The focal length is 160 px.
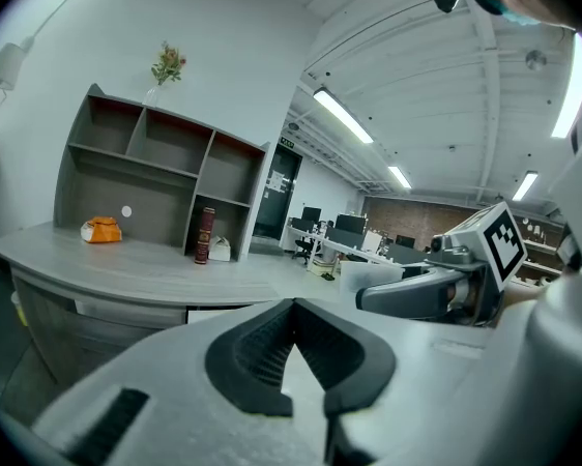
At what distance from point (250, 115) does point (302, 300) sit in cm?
94.0

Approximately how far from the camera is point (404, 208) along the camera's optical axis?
4.45 m

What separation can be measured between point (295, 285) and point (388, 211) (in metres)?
4.39

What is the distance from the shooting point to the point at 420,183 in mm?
3517

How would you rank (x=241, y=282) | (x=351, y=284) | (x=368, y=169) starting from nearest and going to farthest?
(x=351, y=284)
(x=241, y=282)
(x=368, y=169)

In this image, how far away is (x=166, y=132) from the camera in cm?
51.4

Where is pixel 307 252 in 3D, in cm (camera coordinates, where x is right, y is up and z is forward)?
(41.0, -49.1, 396.4)

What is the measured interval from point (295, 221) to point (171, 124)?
3363 millimetres

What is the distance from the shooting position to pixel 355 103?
182.2 centimetres

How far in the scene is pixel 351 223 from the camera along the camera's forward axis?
263.3 centimetres

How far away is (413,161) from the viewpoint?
271.9cm

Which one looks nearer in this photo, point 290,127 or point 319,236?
point 290,127

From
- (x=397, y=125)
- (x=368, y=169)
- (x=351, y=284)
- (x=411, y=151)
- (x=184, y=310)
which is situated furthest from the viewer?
(x=368, y=169)

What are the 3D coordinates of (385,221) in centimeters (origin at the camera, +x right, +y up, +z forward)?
(324.9, 38.6, 490.1)

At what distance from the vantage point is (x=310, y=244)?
370.3 centimetres

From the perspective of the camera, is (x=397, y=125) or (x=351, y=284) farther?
(x=397, y=125)

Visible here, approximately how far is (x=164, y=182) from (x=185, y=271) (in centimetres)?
42.9

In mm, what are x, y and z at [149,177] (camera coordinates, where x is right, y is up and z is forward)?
(-630, 242, 526)

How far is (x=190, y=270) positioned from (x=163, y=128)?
64.8cm

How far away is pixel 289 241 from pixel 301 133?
2.64m

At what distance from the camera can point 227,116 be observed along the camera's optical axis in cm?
64.7

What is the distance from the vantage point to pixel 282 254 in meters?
3.81

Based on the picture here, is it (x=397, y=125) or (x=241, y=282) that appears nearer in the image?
(x=241, y=282)
